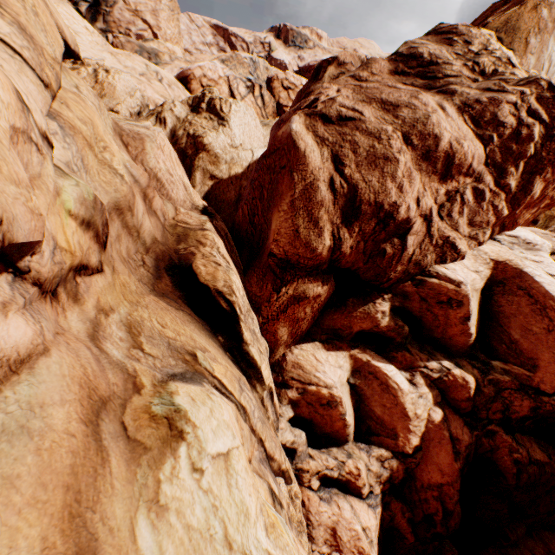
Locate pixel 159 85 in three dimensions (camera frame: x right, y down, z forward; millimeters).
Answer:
(-13074, -21371, 30875)

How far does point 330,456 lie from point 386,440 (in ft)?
7.59

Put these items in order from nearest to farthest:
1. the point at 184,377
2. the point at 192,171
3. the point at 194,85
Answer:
the point at 184,377, the point at 192,171, the point at 194,85

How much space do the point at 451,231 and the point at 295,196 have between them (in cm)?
700

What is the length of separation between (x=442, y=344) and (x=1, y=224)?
13677mm

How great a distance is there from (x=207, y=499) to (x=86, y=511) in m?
1.89

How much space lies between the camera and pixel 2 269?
3.30 metres

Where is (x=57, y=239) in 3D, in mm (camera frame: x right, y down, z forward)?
(-3778, -648, 4770)

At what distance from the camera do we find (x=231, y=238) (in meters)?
15.5

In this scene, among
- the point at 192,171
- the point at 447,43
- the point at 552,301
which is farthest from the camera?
the point at 192,171

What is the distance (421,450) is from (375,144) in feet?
39.3

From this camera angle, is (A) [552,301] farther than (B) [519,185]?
No

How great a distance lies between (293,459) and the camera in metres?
10.3

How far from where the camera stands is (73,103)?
26.6 feet

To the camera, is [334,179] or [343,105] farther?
[343,105]

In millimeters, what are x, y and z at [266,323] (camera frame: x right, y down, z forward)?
(-459, 1928, 11750)

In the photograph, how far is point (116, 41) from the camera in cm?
4103

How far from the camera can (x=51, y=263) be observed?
14.8 feet

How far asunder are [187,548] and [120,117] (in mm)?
17884

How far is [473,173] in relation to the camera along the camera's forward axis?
486 inches

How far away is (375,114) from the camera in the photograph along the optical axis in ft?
39.1

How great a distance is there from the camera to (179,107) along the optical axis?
21.4 m
